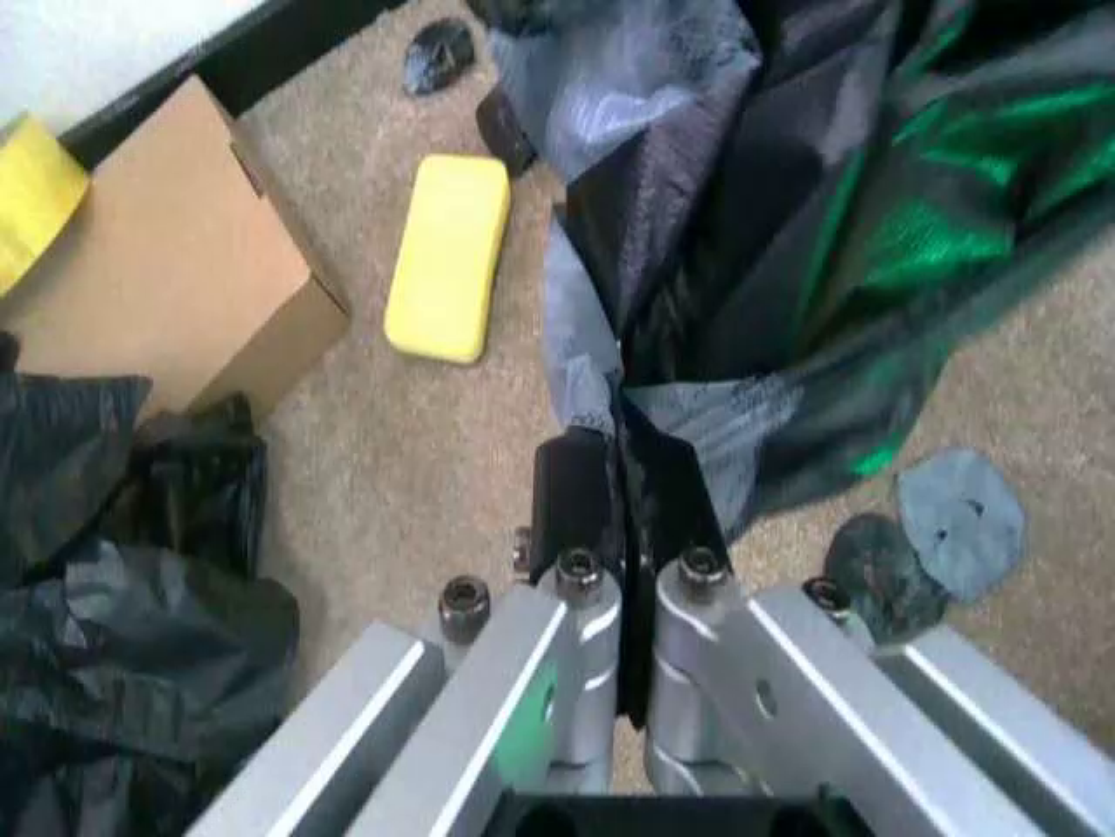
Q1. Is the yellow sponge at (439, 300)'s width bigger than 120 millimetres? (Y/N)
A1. N

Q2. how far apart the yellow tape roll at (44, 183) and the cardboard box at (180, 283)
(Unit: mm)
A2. 107 millimetres

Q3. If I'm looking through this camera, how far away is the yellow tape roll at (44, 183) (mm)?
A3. 380 millimetres

